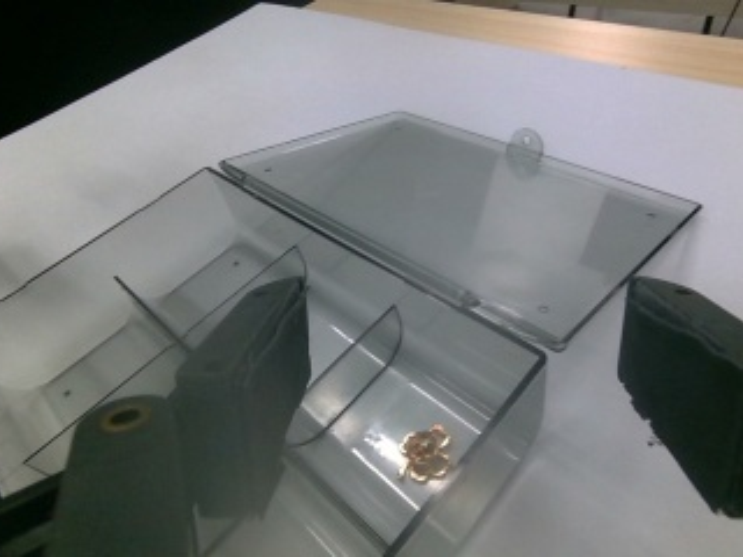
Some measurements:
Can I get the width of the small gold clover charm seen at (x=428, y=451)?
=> 1.5 cm
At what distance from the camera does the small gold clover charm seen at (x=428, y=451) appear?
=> 16.8 cm
